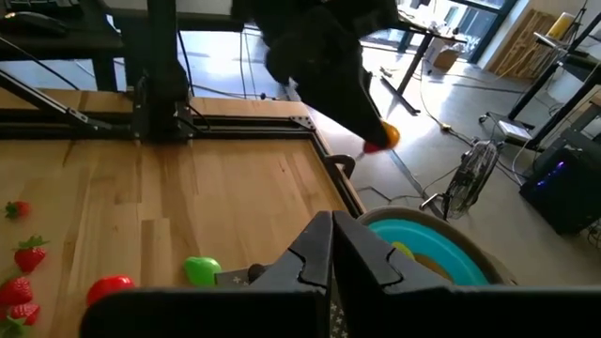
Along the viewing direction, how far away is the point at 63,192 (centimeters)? 51.4 cm.
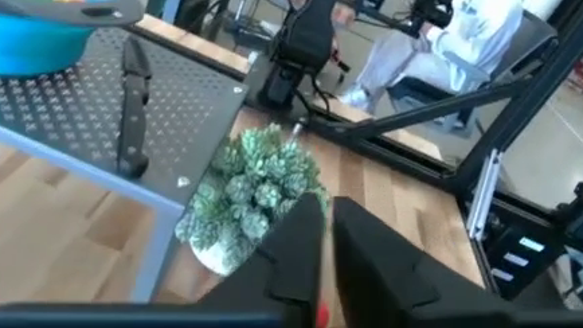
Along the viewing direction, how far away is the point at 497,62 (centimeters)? 208.6 cm.
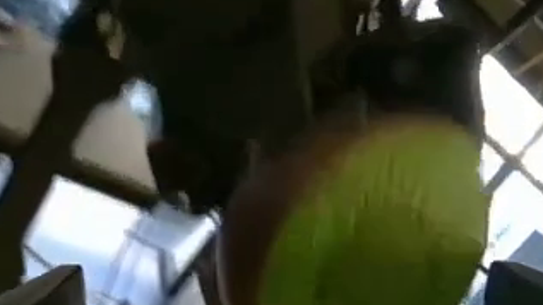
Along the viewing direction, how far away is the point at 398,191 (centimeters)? 8.5 cm.
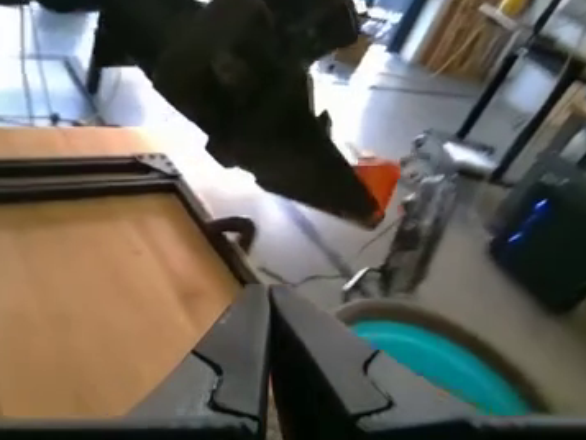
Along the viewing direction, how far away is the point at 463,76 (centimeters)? 597.0 cm.
